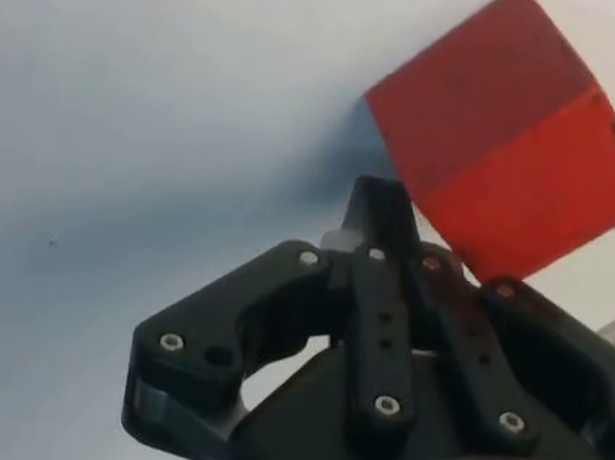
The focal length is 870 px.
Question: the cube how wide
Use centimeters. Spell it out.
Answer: Five centimetres.

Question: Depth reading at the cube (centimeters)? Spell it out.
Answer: Nineteen centimetres.

